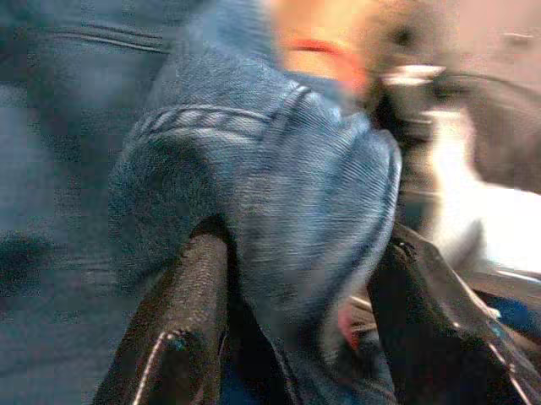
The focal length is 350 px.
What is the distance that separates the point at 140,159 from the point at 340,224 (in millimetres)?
63

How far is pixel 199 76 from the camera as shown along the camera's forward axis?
0.11 metres

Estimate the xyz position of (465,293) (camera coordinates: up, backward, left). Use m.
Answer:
(-0.017, -0.065, -0.037)

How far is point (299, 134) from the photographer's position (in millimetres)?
84

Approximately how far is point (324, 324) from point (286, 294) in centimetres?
1.1

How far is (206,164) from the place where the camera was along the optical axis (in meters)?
0.09

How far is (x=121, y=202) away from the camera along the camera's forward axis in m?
0.11

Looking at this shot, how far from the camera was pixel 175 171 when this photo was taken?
97 millimetres

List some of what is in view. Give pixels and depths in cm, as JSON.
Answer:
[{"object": "jeans", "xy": [279, 169], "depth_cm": 8.1}]

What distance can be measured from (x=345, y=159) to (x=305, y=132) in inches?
0.47

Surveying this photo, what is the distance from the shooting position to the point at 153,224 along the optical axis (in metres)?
0.11

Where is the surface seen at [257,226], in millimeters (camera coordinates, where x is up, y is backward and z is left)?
(-5, -78, 3)

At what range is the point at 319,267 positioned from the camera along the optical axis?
75 millimetres

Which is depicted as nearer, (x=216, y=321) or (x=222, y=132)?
(x=216, y=321)

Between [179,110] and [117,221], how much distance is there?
45 mm

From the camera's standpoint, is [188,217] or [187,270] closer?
[187,270]

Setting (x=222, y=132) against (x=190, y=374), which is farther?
(x=222, y=132)

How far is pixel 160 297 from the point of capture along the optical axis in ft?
0.22
